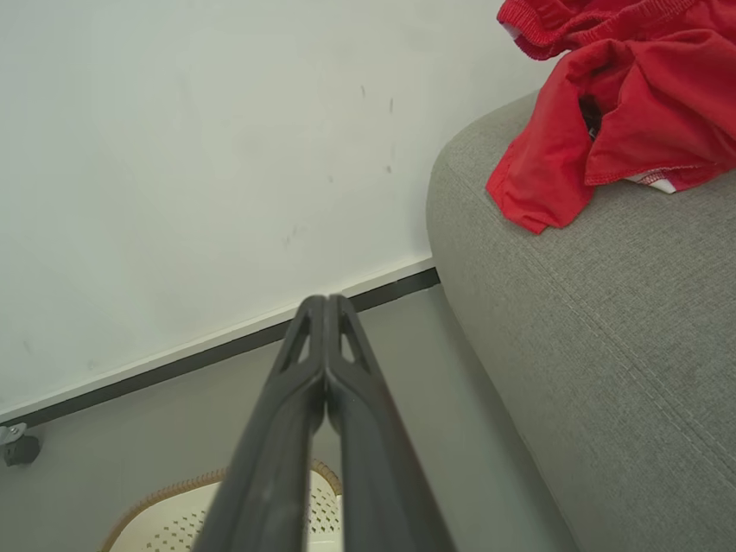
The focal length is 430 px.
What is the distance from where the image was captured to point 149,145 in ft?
1.94

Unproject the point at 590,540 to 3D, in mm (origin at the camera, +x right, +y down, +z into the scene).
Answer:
(158, 187, 284)

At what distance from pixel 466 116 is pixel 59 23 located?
55.9 cm

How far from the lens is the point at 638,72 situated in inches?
10.01

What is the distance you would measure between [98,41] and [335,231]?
0.42 metres

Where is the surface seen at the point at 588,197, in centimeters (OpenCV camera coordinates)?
(15.7, -5.6, 30.4)

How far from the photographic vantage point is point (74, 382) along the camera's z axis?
80.4 cm

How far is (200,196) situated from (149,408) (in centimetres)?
45.1

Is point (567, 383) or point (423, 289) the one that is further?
point (423, 289)

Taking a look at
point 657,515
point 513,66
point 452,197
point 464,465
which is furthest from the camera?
point 513,66

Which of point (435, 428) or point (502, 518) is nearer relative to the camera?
point (502, 518)

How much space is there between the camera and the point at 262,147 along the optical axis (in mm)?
617

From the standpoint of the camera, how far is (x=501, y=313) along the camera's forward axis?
1.183 feet

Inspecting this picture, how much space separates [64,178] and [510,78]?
674mm

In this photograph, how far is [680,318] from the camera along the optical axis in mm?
227

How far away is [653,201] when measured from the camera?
282 mm

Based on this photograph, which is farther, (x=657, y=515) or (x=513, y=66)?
(x=513, y=66)

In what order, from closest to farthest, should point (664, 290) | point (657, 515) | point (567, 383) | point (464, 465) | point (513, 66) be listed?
point (657, 515), point (664, 290), point (567, 383), point (464, 465), point (513, 66)

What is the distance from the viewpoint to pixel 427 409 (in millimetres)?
615

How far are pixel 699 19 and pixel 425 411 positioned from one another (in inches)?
20.47

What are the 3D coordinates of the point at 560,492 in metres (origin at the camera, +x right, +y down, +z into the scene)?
(0.153, 0.172, 0.323)

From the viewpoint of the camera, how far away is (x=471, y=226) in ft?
1.35

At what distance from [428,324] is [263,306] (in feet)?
1.01
